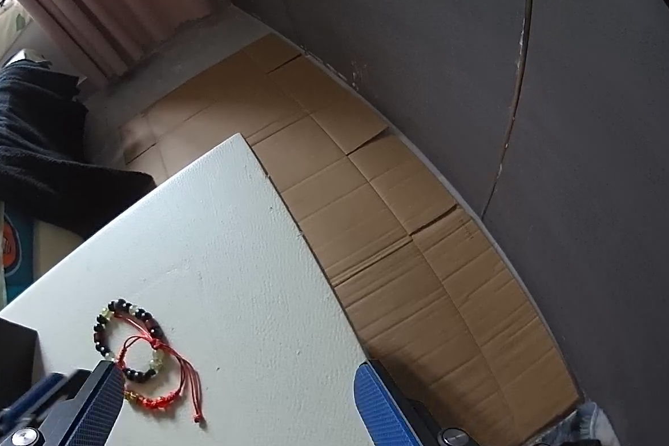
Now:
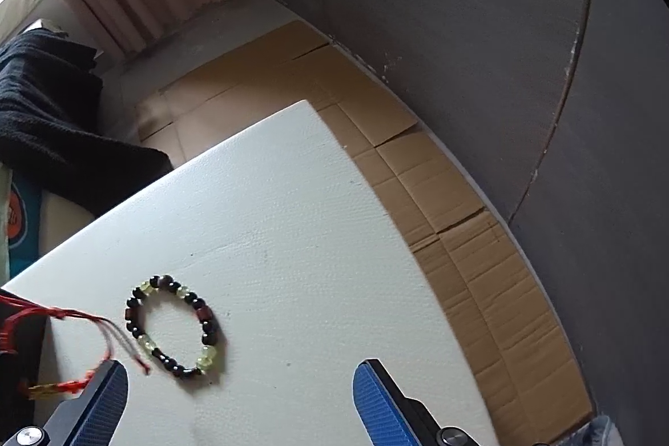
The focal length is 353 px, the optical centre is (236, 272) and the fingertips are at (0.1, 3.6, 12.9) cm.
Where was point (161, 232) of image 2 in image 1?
[121, 262]
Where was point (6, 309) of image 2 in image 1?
[0, 333]
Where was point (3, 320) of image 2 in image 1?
out of view
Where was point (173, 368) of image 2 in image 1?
[142, 381]
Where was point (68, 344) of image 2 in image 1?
[55, 361]
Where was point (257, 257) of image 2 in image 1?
[195, 280]
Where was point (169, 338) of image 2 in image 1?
[131, 355]
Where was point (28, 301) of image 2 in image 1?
[18, 325]
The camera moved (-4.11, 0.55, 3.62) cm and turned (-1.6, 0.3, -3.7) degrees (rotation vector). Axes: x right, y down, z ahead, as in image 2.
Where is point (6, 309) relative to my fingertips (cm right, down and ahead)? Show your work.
Match in image 1: (0, 333)
Lens distortion: too large to triangulate
Depth by eye ~ 22.4 cm
Right of the camera ~ -17.3 cm
Down from the camera ~ 2.8 cm
From the fingertips = (right, down, depth) - fingertips = (-17.3, 2.8, 22.4) - (0.1, 3.6, 12.9) = (-17.4, -0.8, 9.5) cm
Would closing now pinch that exact spot? no
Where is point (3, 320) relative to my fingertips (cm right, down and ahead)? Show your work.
Match in image 1: out of view, so can't triangulate
Depth by eye ~ 21.8 cm
Right of the camera ~ -17.3 cm
Down from the camera ~ 3.6 cm
From the fingertips = (right, down, depth) - fingertips = (-17.3, 3.6, 21.8) - (0.1, 3.6, 12.9) = (-17.4, 0.0, 8.9) cm
Would closing now pinch that exact spot? no
